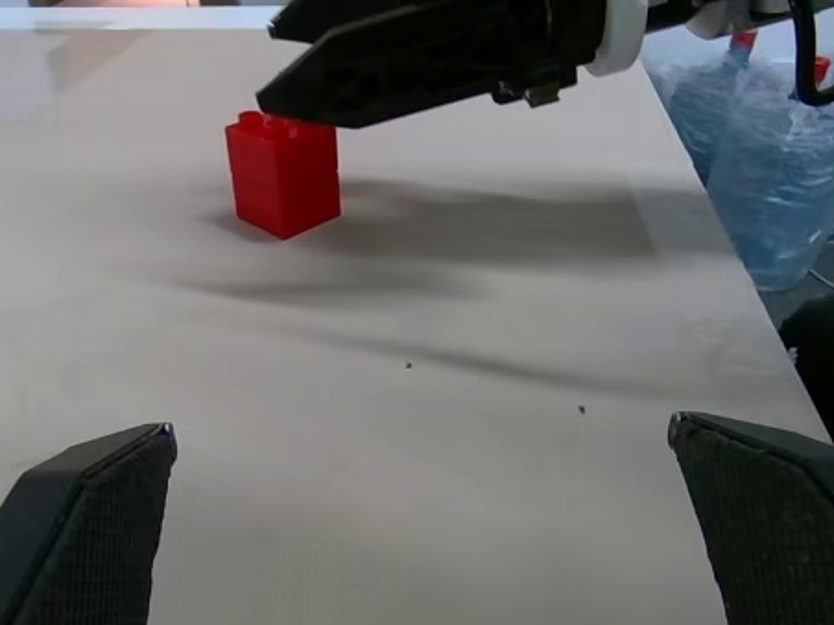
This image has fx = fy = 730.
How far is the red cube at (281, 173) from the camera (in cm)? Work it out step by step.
True size ~ 3.9 cm
Opposite edges: (233, 177), (336, 170)
Size in pixels = sqrt((336 - 233)**2 + (177 - 170)**2) = 103 px
Distance from the camera = focal length * true size / size in pixels = 730 * 3.9 / 103 = 27.6 cm
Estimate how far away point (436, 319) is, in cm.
23.0
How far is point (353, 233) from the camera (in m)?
0.276
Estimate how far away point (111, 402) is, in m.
0.203
